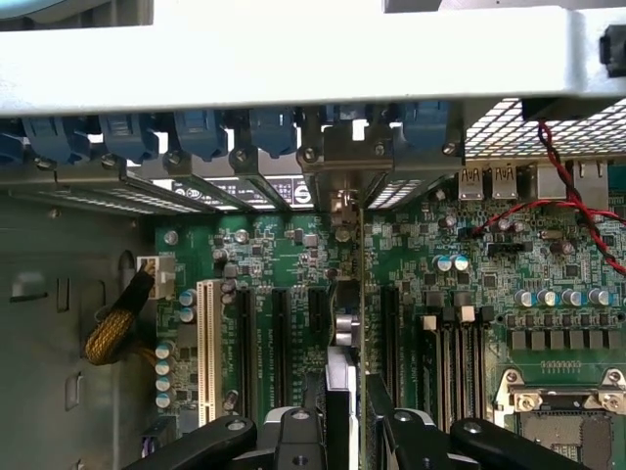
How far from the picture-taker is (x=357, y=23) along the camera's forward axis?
0.072m

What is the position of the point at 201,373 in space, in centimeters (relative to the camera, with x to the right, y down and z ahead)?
(-6.0, 7.3, 20.9)

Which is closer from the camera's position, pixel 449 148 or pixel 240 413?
pixel 449 148

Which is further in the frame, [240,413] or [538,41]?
[240,413]

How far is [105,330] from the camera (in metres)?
0.157

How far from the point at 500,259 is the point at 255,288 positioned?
5.54 inches

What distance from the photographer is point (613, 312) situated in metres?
0.214

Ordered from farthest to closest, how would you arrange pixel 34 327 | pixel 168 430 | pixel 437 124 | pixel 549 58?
pixel 168 430 > pixel 34 327 > pixel 437 124 > pixel 549 58

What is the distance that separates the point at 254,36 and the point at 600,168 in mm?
192

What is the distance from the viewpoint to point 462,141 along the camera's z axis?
113mm

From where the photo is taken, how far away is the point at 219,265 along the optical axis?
8.85 inches

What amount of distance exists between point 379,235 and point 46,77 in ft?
0.575

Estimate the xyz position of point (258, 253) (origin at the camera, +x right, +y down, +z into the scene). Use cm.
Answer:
(-3.1, 0.8, 22.3)

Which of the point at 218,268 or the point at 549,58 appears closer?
the point at 549,58

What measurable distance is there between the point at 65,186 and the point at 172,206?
6.5 cm

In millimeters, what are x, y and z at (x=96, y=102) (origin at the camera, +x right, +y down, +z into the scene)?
(-42, -27, 74)

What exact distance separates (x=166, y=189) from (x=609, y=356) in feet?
0.810

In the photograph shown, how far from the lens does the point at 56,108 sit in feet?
0.243

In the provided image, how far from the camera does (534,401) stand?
0.211 metres

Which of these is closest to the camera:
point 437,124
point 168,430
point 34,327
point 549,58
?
point 549,58

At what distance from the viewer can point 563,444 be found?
0.211 m

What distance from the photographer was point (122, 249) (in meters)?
0.206

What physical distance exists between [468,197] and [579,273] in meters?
0.081
